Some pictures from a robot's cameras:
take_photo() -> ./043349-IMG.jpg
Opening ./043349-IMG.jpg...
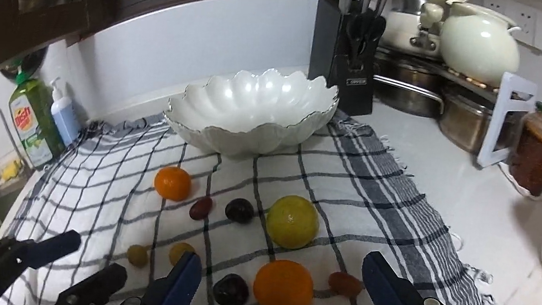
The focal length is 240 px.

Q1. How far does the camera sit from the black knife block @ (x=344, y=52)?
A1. Approximately 36.9 cm.

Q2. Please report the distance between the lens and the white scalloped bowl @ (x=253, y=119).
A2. Approximately 42.9 cm.

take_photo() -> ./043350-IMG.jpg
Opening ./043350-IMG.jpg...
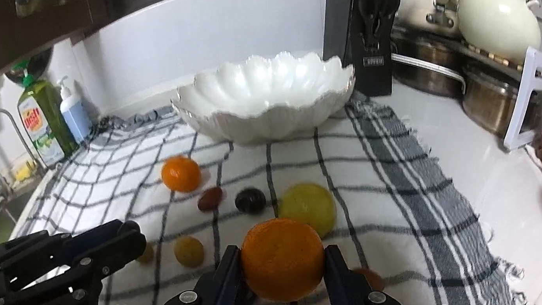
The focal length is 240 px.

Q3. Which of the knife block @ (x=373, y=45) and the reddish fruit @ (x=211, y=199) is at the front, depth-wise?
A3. The reddish fruit.

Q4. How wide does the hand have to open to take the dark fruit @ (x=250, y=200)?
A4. Approximately 3.0 cm.

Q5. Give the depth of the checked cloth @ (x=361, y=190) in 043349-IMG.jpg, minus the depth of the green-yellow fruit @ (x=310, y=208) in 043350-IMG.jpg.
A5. 9.8 cm.

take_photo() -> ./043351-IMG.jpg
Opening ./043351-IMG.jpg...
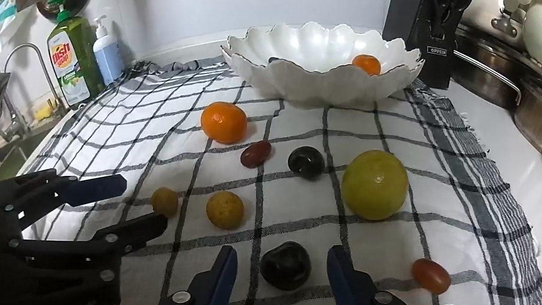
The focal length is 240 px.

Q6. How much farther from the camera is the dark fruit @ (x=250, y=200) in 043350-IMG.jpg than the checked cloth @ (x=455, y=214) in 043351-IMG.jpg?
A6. 5.8 cm.

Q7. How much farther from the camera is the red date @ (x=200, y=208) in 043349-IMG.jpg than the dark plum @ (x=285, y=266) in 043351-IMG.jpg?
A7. 12.5 cm.

